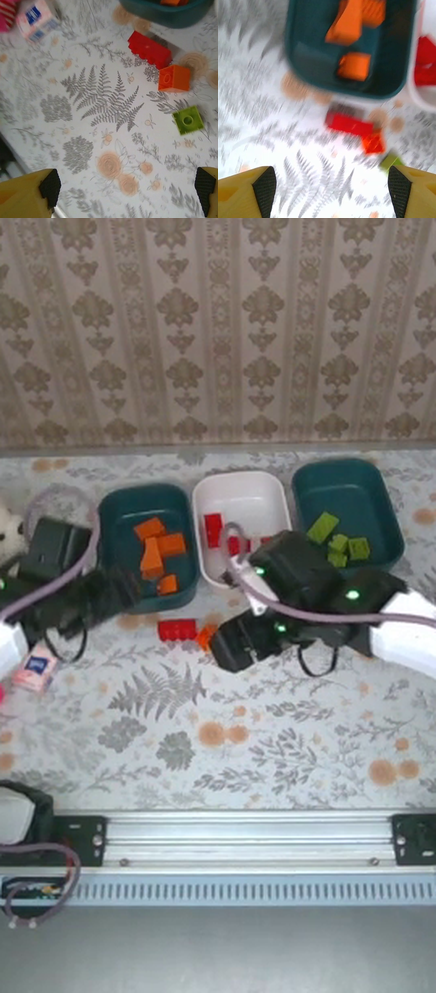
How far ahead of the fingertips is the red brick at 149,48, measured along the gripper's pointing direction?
18.7 cm.
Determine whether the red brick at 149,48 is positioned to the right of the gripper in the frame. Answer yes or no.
Yes.
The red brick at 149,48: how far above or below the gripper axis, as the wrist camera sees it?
Up 4.3 cm.
